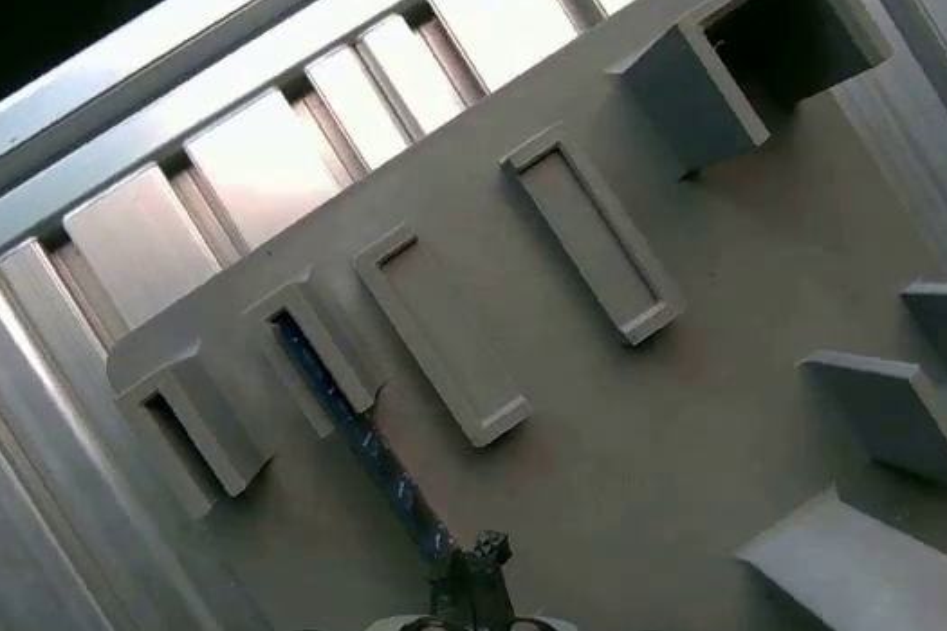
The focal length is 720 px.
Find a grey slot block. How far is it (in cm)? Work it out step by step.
Position in the image: (608, 251)
Edges: (531, 139), (659, 326)
Span in the image = √((659 − 531)² + (326 − 139)²) = 227 px
Actual span ≈ 5.7 cm
Depth = focal length × actual span ÷ span in the image = 720 × 5.7 ÷ 227 = 18.1 cm
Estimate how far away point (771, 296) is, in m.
0.193
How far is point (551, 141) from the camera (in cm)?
17.9
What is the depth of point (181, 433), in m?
0.171
